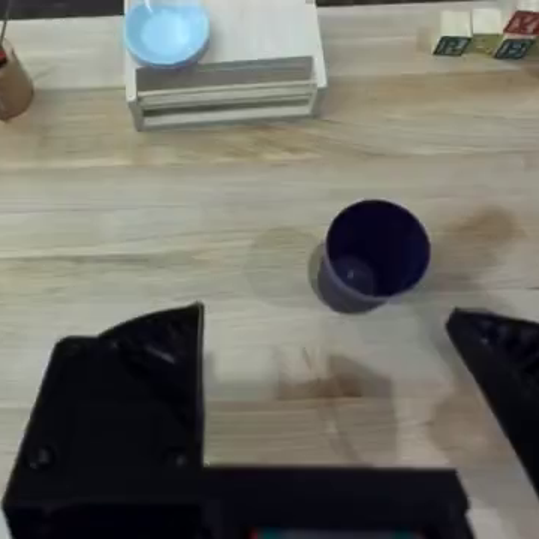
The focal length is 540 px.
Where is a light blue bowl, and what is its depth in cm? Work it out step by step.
Position in the image: (168, 29)
Opposite edges: (125, 34), (208, 34)
Size in pixels = 208 - 125 = 83 px
Physical size ≈ 7.7 cm
Depth = focal length * physical size / size in pixels = 540 * 7.7 / 83 = 50.1 cm
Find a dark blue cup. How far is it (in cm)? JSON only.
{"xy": [375, 264], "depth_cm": 48.6}
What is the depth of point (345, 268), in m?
0.501
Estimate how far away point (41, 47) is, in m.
0.580
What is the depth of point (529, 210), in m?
0.513
